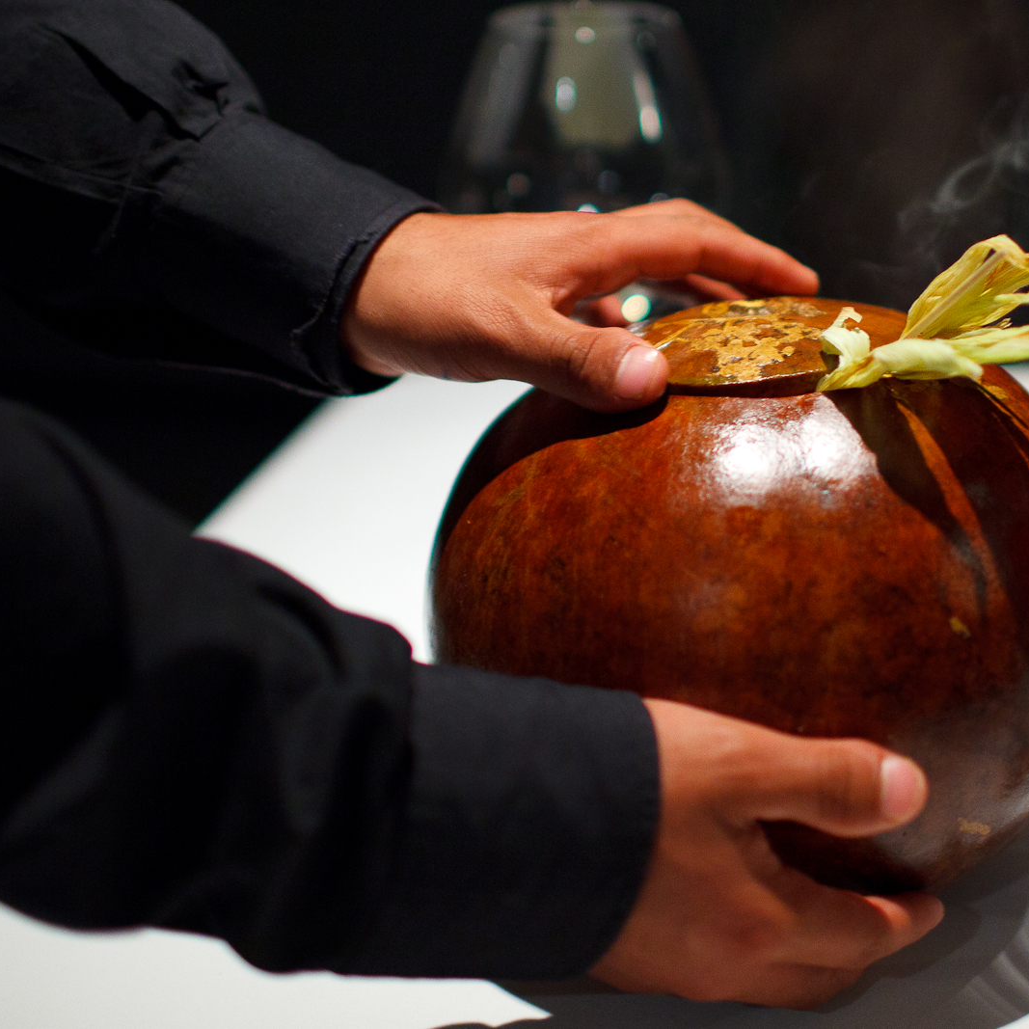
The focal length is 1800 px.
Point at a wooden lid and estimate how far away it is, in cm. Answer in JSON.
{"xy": [758, 342], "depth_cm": 68.6}
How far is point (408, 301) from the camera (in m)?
0.785
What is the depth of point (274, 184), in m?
0.836
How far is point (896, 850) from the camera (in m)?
0.643
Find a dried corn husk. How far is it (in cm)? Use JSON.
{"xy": [986, 304], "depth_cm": 67.9}
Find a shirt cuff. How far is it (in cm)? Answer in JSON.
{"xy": [516, 830], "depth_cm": 56.4}
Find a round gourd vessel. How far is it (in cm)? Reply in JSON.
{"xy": [806, 571], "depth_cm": 62.1}
